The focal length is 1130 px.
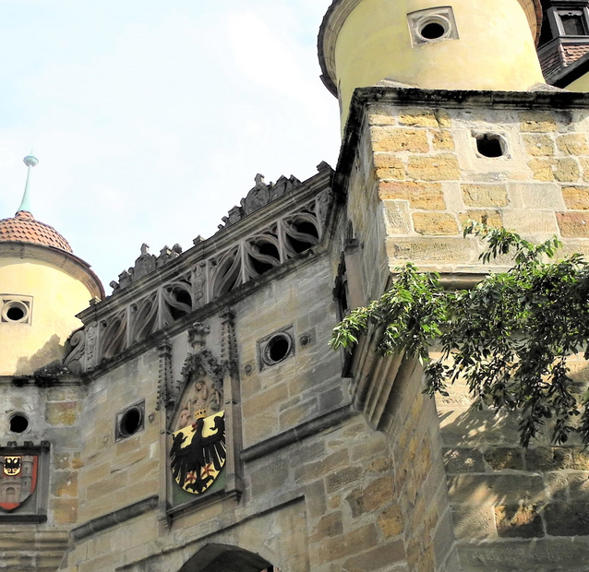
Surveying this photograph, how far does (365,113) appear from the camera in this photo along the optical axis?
9.53 meters

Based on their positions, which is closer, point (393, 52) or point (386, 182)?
point (386, 182)

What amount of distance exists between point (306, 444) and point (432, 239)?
8.03 ft

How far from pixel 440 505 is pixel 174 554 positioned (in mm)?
3843

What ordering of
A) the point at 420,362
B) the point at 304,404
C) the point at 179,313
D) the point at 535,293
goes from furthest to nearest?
the point at 179,313 > the point at 304,404 > the point at 420,362 > the point at 535,293

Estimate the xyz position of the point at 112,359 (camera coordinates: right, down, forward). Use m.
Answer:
(-2.01, 0.81, 12.40)

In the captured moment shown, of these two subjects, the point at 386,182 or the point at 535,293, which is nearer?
the point at 535,293

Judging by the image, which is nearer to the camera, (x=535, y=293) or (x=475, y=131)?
(x=535, y=293)

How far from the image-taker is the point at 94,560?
11158 mm

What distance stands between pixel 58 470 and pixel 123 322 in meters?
1.92

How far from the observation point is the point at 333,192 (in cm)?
1054

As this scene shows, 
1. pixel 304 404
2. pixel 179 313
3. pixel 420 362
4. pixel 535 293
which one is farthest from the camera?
pixel 179 313

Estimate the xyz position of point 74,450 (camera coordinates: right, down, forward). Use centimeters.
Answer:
(-239, 179, 1211)

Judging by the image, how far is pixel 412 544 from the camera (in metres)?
8.48

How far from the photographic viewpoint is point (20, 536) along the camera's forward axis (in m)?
11.5

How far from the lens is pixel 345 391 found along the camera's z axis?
393 inches

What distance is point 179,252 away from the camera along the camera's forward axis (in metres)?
12.9

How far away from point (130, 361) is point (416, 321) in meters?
5.92

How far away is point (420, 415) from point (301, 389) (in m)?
2.43

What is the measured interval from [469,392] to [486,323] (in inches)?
38.4

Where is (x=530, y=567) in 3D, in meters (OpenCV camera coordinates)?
(1.44, 1.73, 6.98)

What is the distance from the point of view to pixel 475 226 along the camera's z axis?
27.3 feet

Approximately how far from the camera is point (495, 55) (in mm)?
10627
